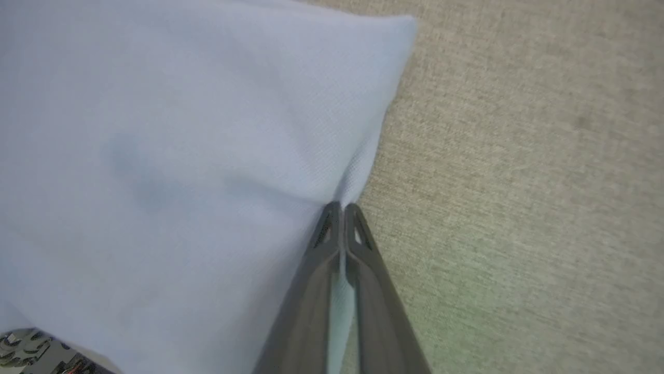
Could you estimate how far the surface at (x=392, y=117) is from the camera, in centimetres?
approximately 9.8 cm
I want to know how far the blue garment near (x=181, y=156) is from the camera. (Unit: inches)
approximately 3.9 in
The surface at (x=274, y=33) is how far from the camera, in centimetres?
approximately 9.4 cm
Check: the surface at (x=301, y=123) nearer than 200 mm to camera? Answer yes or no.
yes
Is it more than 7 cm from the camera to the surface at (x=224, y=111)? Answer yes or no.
yes
